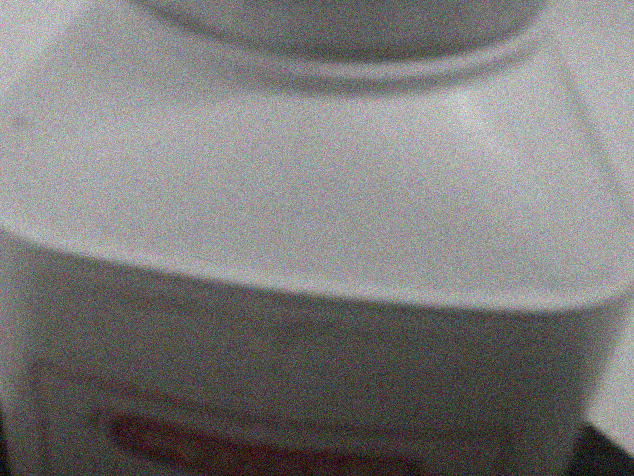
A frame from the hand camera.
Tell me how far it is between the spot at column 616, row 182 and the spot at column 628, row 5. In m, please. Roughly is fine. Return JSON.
{"value_m": 0.15}
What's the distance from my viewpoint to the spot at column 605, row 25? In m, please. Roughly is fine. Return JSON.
{"value_m": 0.34}
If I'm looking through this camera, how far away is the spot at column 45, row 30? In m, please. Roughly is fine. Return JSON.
{"value_m": 0.28}
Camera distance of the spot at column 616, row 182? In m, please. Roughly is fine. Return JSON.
{"value_m": 0.24}
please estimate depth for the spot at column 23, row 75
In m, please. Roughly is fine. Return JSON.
{"value_m": 0.25}
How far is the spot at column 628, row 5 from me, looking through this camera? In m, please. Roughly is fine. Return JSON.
{"value_m": 0.36}
